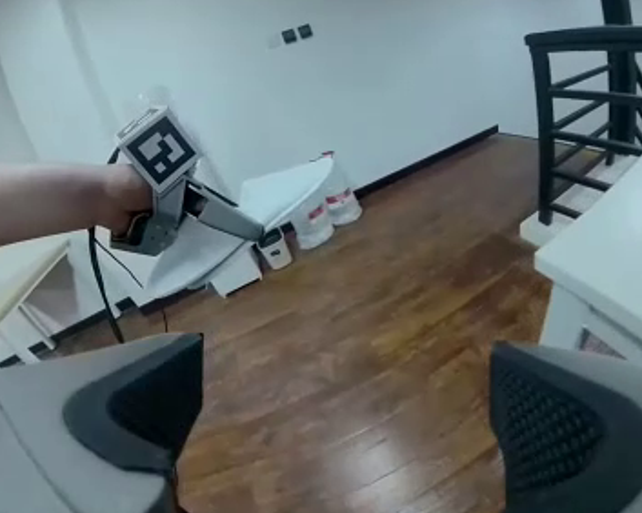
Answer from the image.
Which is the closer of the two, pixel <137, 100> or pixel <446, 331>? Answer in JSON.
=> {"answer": "pixel <446, 331>"}
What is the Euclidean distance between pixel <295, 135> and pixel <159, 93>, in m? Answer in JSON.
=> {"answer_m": 1.01}
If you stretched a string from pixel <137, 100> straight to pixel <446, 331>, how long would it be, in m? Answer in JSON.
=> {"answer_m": 2.29}
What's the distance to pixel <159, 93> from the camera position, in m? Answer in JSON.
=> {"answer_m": 1.52}
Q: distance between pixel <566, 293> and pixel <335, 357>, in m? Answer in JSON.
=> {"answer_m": 1.07}
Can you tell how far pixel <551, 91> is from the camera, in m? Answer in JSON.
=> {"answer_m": 0.75}
